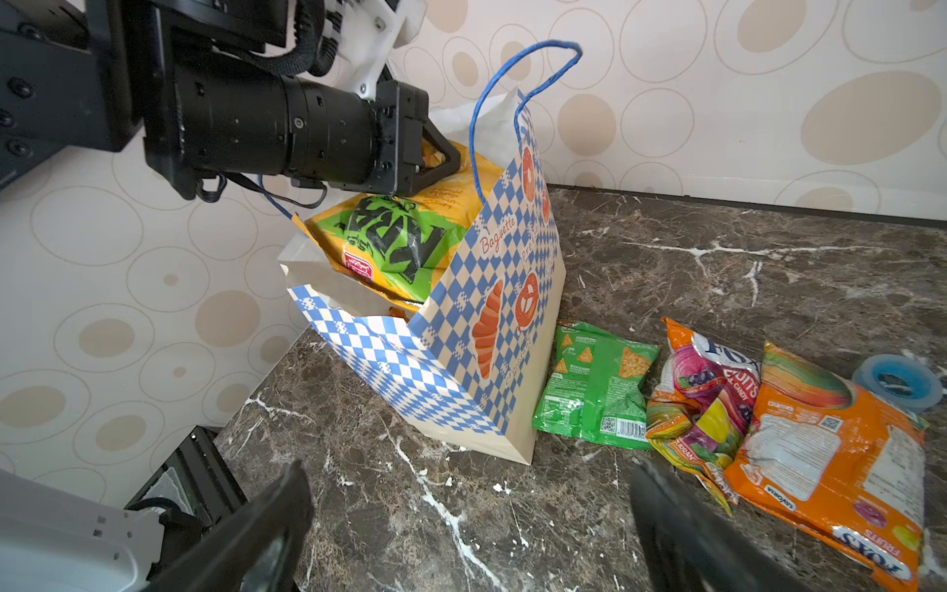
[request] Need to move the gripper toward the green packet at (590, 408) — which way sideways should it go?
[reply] Right.
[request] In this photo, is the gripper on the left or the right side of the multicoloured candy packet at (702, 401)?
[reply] Left.
